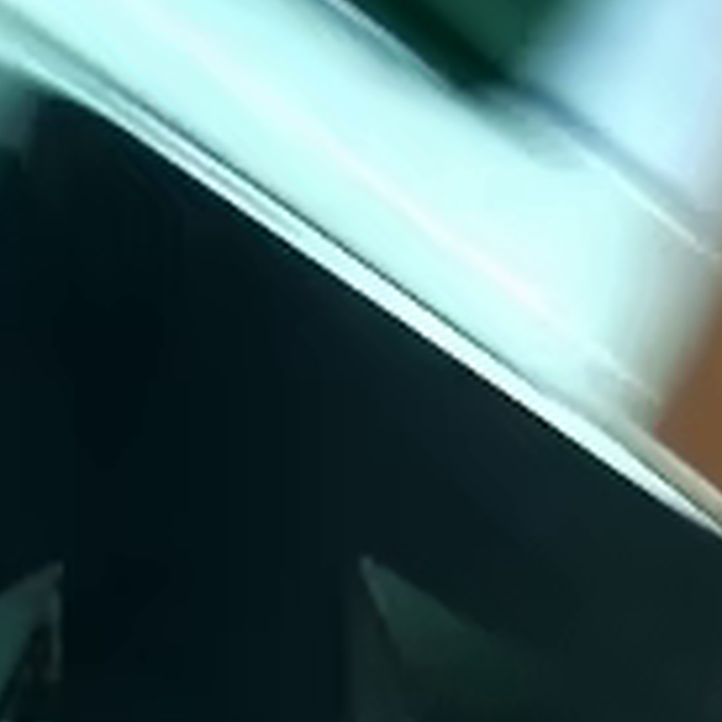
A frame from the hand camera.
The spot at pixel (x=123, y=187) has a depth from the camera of 38.3 centimeters.
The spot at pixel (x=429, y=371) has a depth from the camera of 42.8 centimeters.
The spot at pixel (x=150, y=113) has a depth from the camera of 39.6 centimeters.
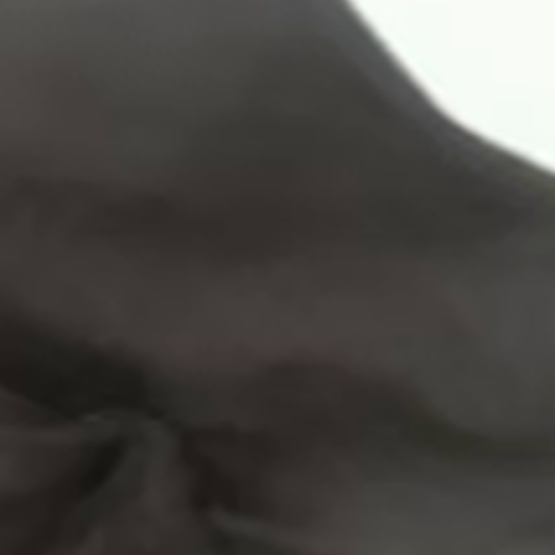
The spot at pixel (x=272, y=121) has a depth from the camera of 14.9 centimeters.
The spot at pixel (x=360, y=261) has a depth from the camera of 14.8 centimeters.
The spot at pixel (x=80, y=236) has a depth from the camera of 15.6 centimeters.
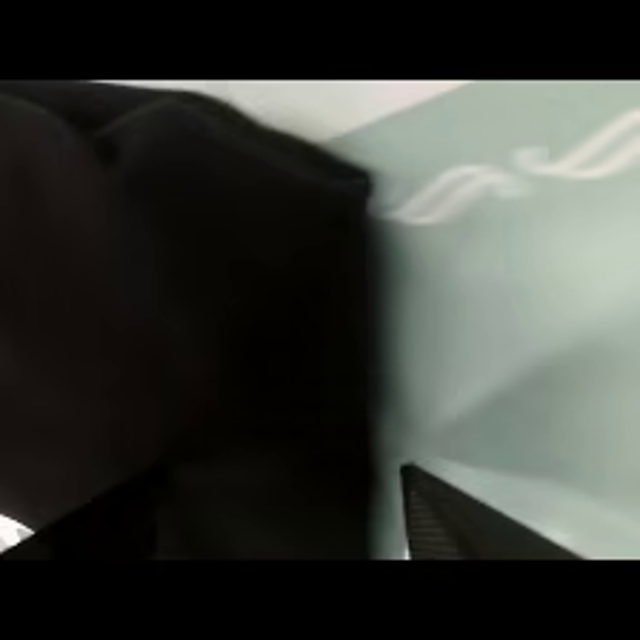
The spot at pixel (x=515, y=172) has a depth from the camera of 12.7 centimeters.
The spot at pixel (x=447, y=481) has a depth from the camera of 16.3 centimeters.
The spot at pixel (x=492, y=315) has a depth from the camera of 14.0 centimeters.
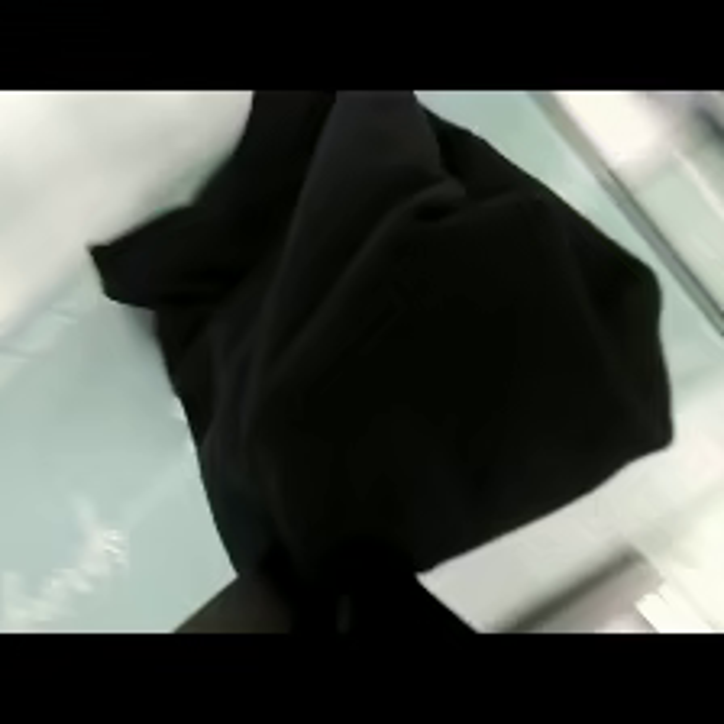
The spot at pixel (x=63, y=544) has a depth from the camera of 43.8 centimeters.
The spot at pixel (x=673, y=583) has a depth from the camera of 38.8 centimeters.
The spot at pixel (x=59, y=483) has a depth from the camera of 43.3 centimeters.
